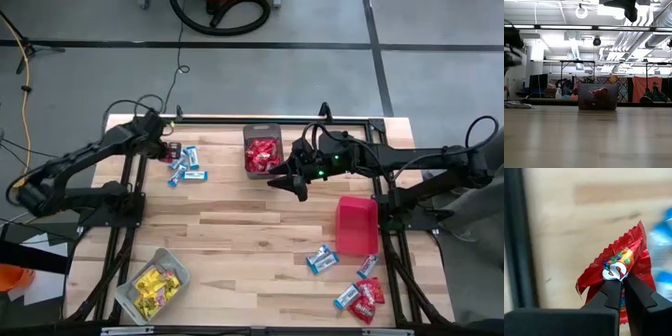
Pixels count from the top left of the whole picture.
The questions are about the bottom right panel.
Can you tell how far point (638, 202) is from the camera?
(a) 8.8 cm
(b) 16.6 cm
b
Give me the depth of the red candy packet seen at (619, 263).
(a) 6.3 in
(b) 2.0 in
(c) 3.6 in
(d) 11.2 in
c
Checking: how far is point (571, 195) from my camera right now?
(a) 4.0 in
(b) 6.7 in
b
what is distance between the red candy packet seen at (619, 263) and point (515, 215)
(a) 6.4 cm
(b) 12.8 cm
b
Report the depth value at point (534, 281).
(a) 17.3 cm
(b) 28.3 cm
a
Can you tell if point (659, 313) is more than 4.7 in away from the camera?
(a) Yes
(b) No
b
